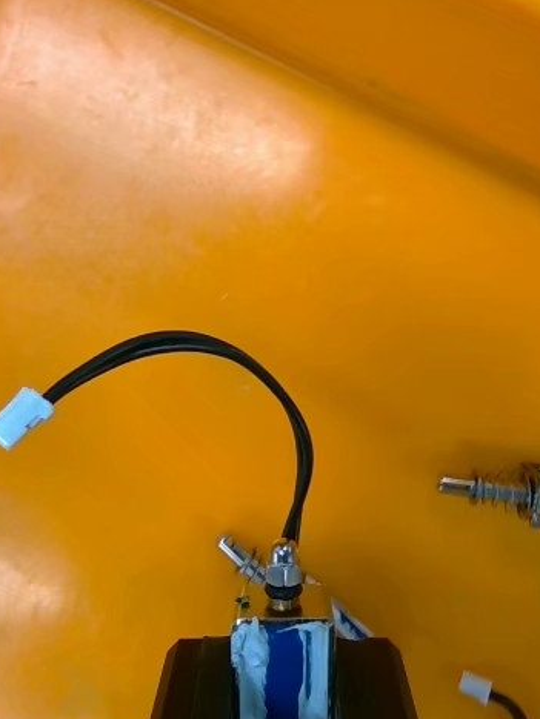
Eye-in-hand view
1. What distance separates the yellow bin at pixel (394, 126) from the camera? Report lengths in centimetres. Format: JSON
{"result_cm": 15.1}
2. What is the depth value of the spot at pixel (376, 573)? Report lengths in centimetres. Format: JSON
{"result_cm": 16.8}
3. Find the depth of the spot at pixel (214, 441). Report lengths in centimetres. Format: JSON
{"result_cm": 16.5}
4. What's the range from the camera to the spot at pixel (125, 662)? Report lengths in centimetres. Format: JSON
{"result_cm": 17.6}
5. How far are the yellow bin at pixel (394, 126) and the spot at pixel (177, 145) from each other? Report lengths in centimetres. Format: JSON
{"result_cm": 5.5}
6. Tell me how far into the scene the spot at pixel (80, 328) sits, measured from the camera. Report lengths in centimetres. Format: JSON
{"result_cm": 16.2}
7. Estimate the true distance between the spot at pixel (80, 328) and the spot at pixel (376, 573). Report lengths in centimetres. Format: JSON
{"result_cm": 10.6}
